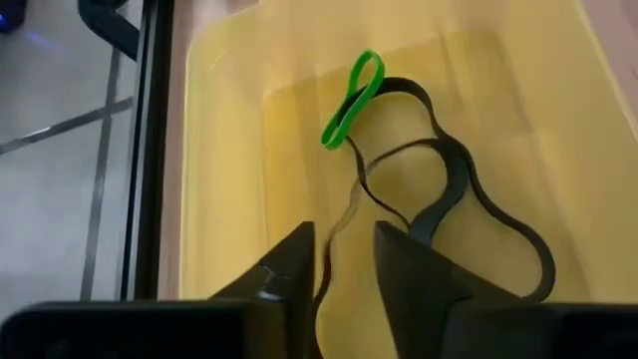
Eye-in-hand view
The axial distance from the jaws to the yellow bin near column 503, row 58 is 100 millimeters.
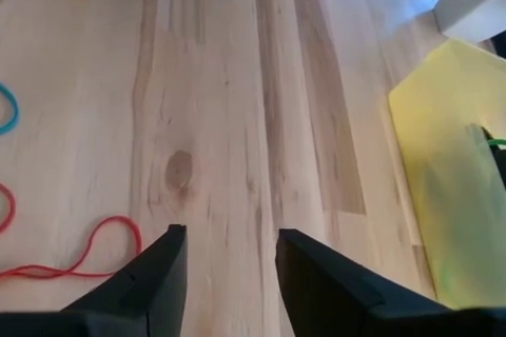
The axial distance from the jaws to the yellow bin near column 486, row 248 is 104 millimeters.
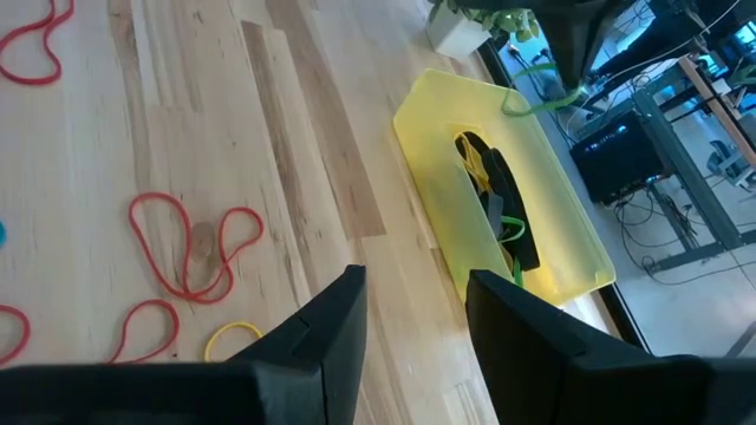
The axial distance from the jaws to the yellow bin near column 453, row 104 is 367 millimeters.
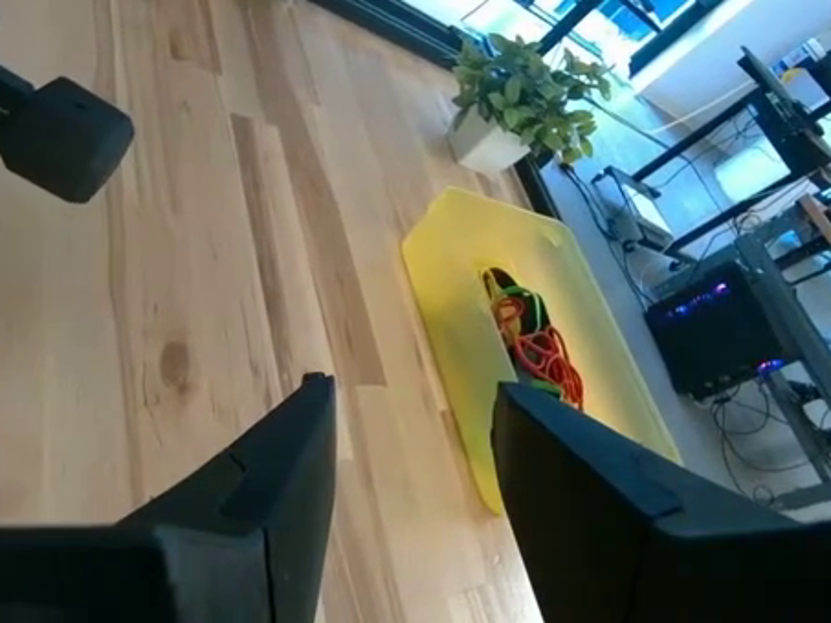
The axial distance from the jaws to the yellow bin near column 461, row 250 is 350 millimeters.
